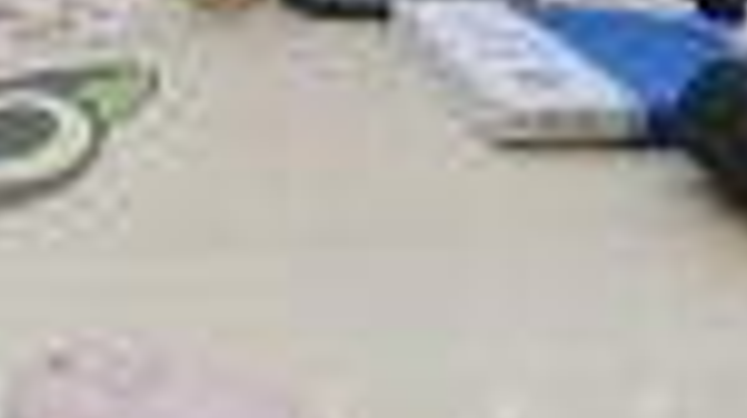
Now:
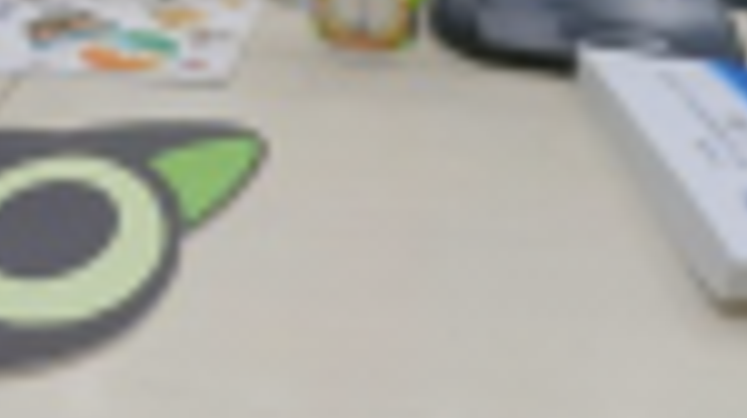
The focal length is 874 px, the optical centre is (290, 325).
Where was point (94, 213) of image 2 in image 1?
[39, 122]
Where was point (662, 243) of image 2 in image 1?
[455, 115]
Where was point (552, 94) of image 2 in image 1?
[374, 33]
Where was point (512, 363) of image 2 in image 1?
[344, 182]
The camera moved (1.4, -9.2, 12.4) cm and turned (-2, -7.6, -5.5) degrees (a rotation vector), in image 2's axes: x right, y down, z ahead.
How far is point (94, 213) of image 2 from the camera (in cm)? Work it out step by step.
Match in image 1: (39, 122)
Lens distortion: too large to triangulate
Estimated depth ≈ 34.0 cm
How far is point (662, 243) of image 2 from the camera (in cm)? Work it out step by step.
Match in image 1: (455, 115)
Lens distortion: too large to triangulate
Estimated depth ≈ 35.0 cm
